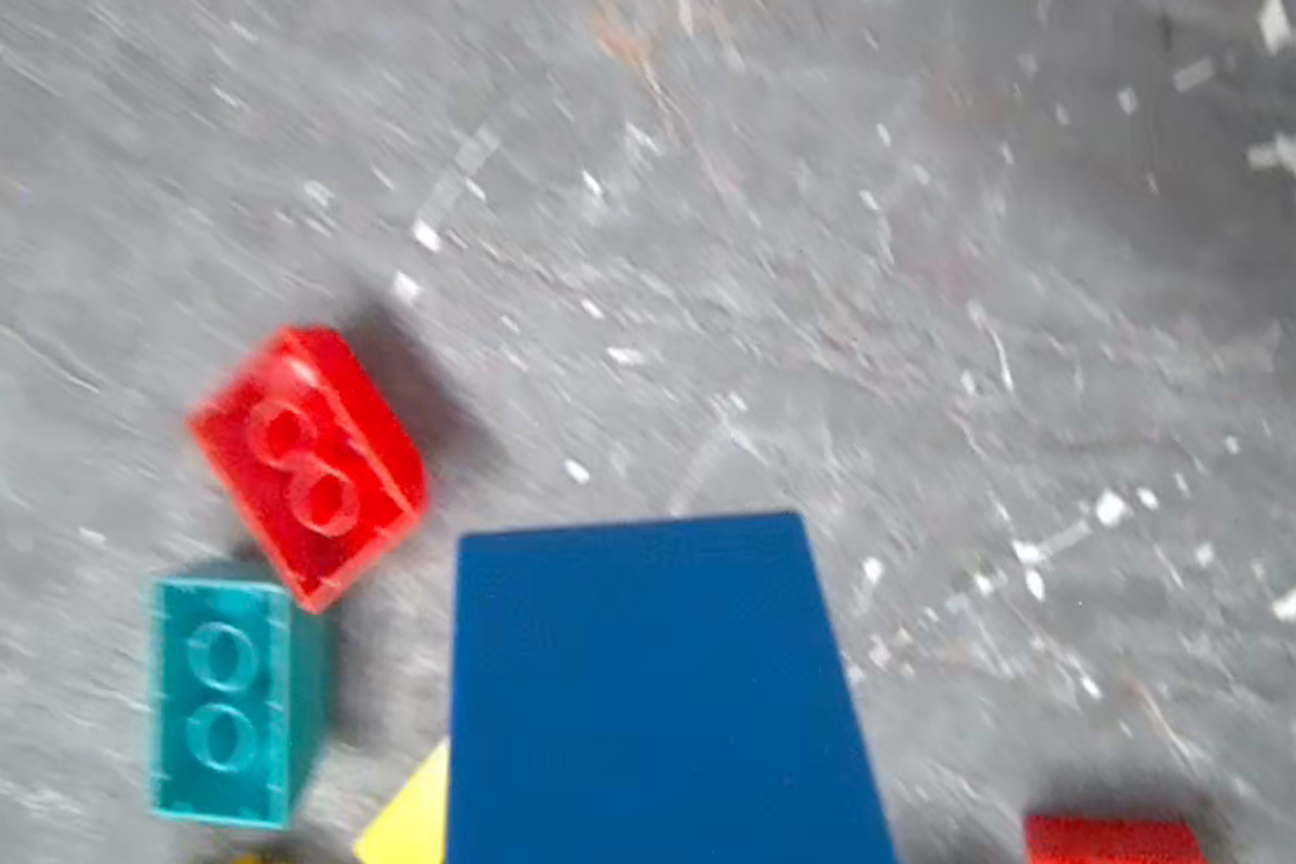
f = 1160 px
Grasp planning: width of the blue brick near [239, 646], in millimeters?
37 mm.
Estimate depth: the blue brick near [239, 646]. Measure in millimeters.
248 mm.
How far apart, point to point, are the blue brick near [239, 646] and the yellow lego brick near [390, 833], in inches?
2.1 in.
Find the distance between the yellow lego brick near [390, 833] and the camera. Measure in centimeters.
22.3 cm.
